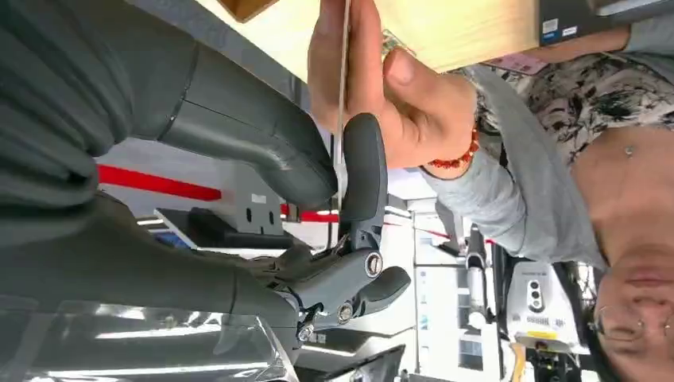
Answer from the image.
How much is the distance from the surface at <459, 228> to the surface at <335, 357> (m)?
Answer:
3.22m
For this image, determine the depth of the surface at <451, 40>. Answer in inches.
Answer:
19in
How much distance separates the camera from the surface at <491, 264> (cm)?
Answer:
173cm
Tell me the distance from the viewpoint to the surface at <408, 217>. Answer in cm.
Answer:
583cm
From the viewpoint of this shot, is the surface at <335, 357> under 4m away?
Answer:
No
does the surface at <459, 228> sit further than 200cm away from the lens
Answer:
Yes
